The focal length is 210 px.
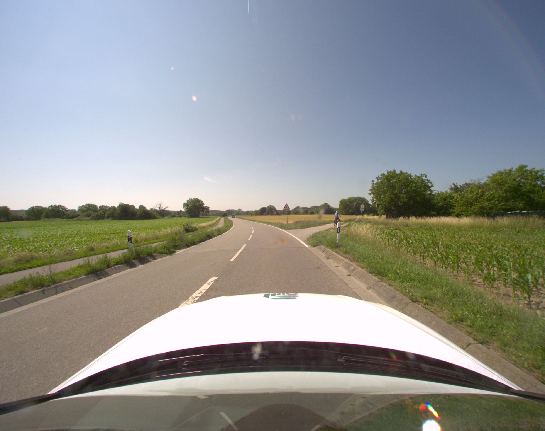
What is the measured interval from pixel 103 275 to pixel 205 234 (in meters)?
9.66

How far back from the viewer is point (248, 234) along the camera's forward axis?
1778 cm

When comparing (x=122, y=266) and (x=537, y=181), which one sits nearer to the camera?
(x=122, y=266)

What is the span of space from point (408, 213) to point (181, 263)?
4470 centimetres

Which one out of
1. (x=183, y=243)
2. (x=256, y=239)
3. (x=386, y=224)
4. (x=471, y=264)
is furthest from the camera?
(x=386, y=224)

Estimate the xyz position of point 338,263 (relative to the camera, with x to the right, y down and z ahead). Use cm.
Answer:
(198, 141, 632)

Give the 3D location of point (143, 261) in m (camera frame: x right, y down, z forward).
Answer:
(-4.84, 1.72, 8.11)

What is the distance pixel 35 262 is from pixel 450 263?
15.2 m

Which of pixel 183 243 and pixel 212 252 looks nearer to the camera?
pixel 212 252

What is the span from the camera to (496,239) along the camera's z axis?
12104 mm

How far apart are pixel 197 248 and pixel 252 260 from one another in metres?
5.01

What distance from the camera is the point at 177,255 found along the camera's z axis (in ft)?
30.5

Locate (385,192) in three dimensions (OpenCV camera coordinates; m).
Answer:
(23.42, -4.73, 43.31)

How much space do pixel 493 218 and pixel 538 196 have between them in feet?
73.6

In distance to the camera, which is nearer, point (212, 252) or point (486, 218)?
point (212, 252)

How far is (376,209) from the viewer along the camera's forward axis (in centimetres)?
4560

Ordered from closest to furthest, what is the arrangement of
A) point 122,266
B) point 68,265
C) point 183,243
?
point 122,266, point 68,265, point 183,243

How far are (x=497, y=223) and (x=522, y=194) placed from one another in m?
24.2

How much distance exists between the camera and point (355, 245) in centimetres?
872

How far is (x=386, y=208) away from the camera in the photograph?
141 feet

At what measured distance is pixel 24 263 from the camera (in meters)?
8.60

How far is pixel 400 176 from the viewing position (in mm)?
42101

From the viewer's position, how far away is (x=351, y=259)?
621 centimetres
